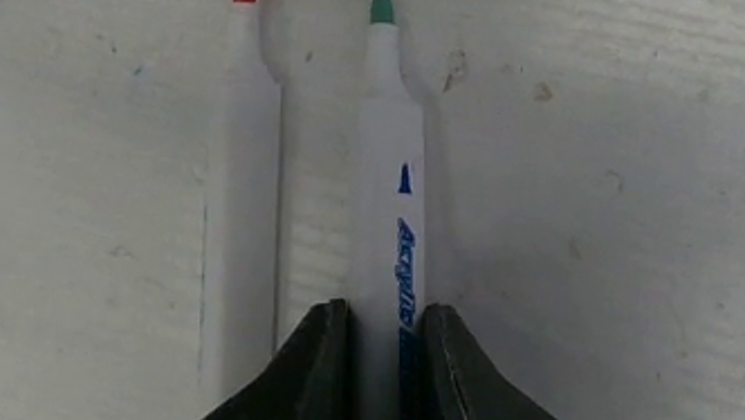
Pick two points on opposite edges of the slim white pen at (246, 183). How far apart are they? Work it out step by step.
Real size: about 1.4 cm
Endpoints: (207, 182), (279, 184)
Size in pixels = sqrt((279 - 207)^2 + (184 - 182)^2) = 72 px
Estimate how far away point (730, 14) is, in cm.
13.8
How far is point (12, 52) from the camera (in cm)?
16.8
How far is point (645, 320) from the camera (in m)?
0.14
